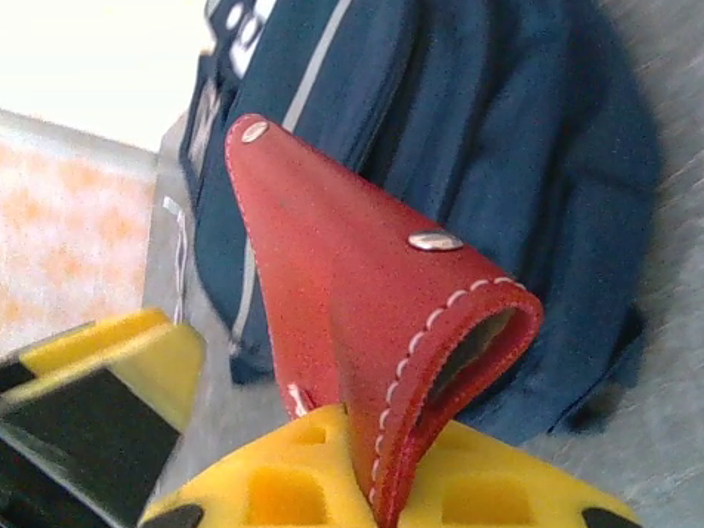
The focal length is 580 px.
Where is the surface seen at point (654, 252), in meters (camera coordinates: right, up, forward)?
(0.136, 0.005, 0.250)

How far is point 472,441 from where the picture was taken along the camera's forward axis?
0.080 meters

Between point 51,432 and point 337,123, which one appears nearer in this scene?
point 51,432

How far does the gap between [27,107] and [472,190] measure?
2.619 feet

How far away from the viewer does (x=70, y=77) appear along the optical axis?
2.493 feet

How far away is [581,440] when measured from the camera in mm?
266

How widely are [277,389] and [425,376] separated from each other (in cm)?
44.5

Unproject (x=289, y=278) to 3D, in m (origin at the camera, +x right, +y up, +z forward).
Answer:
(-0.011, -0.003, 0.108)

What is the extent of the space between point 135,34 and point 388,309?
0.716 meters

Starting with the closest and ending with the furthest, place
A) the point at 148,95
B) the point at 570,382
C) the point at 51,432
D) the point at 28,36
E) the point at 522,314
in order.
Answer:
the point at 522,314
the point at 51,432
the point at 570,382
the point at 28,36
the point at 148,95

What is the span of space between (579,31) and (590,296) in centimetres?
11.2

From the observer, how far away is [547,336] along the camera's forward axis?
0.227m

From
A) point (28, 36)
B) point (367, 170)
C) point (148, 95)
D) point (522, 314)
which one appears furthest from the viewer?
point (148, 95)

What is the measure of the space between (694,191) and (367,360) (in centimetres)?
22.5

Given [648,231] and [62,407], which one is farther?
[648,231]

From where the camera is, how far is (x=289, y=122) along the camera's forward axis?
0.982 ft

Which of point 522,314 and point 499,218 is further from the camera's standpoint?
point 499,218

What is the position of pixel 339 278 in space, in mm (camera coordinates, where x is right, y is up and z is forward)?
(-2, -2, 86)

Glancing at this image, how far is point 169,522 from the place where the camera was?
0.211 feet

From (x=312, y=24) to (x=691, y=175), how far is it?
0.663 ft

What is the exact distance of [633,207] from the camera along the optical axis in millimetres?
227

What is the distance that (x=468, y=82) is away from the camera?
23.3 centimetres

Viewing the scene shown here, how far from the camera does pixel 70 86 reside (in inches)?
30.64
